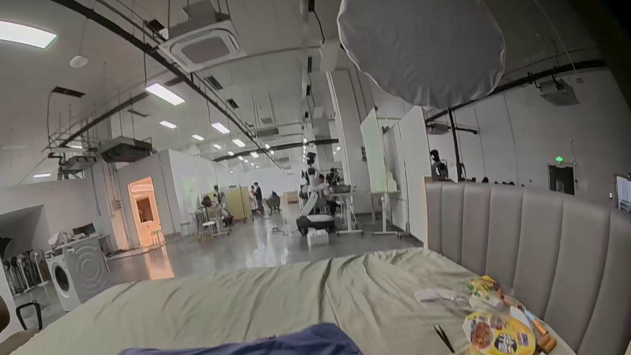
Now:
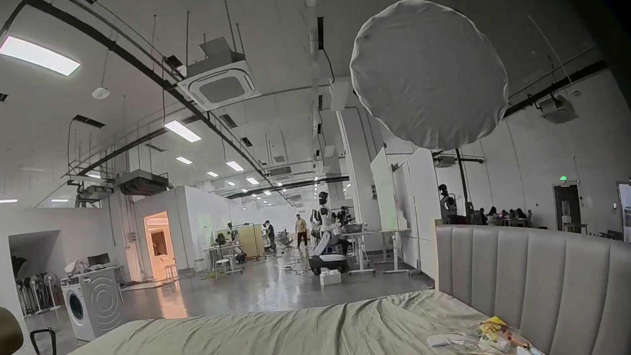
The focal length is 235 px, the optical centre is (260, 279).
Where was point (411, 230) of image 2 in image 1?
[401, 192]
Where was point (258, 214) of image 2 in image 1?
[245, 177]
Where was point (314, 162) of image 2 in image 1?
[303, 124]
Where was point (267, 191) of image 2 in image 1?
[254, 153]
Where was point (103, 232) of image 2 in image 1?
[87, 202]
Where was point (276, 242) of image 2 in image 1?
[264, 204]
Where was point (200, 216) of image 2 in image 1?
[185, 180]
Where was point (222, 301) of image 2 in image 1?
[209, 263]
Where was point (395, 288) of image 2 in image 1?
[383, 247]
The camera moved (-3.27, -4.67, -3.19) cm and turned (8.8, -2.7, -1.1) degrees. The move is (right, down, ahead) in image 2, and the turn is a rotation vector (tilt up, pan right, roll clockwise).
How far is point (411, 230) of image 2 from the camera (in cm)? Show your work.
Match in image 1: (401, 192)
Lens distortion: too large to triangulate
Estimated depth ≈ 325.6 cm
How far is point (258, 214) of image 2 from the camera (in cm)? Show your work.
Match in image 1: (245, 177)
Lens distortion: too large to triangulate
Estimated depth ≈ 758.9 cm
